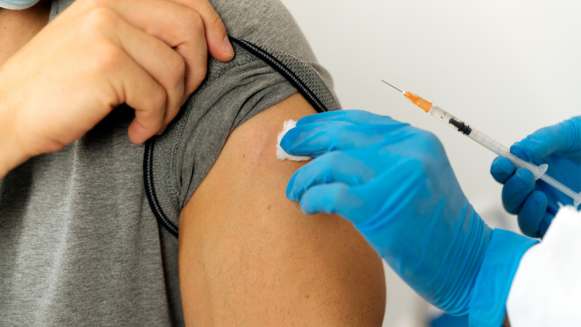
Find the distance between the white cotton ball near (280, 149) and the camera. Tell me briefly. I'd estimate 23.3 cm.
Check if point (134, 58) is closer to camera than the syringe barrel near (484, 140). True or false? True
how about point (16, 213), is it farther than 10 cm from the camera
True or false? True
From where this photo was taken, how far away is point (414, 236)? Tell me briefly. Its depth is about 20.0 cm.
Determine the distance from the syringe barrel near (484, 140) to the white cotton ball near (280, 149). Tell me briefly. It comes to 12.3 cm.
